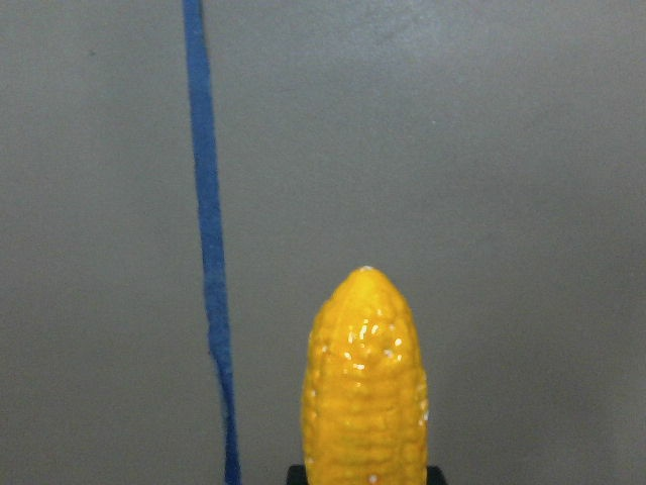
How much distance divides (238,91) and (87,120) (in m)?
0.068

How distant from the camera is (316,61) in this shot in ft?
0.643

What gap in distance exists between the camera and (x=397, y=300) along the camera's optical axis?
0.121m

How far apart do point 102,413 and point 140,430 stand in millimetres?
19

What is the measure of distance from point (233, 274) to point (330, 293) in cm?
4.3

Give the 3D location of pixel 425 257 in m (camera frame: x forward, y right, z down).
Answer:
(0.196, 0.043, 0.007)

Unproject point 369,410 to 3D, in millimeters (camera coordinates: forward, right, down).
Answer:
(110, 11, 40)

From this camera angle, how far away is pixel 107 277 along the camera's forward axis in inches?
8.06

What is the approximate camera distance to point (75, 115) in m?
0.203

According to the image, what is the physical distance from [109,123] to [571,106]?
0.639 feet

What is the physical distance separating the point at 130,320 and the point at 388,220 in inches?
4.74

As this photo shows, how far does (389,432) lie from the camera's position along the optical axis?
109 millimetres

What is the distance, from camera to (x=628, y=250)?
19.2 cm

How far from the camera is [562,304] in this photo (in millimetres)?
194

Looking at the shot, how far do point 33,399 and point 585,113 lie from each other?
268mm

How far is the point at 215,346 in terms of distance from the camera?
0.665 ft

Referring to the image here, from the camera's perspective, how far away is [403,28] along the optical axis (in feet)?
0.635

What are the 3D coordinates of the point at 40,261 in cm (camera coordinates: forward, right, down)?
(20.6, -12.6, 0.9)

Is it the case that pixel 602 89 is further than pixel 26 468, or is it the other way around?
pixel 26 468
